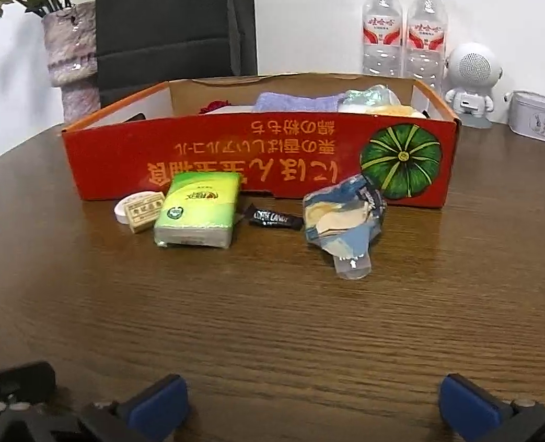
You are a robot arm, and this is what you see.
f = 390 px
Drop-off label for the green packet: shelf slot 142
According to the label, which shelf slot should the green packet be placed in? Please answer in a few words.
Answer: Shelf slot 142
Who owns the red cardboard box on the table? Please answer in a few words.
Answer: The photo cannot show that.
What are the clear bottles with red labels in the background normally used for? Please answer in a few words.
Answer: Holding drinking water
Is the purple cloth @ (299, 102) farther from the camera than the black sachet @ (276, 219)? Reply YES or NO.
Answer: YES
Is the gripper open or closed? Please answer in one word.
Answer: Open
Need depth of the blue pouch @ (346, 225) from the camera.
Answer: 0.224 m
